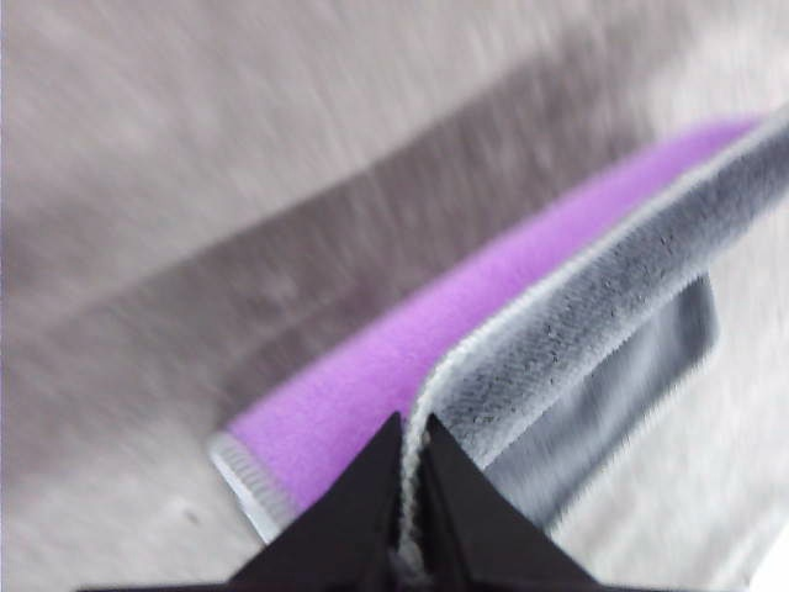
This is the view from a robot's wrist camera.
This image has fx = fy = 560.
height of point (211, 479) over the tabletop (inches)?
about 0.0 inches

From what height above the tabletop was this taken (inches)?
about 6.5 inches

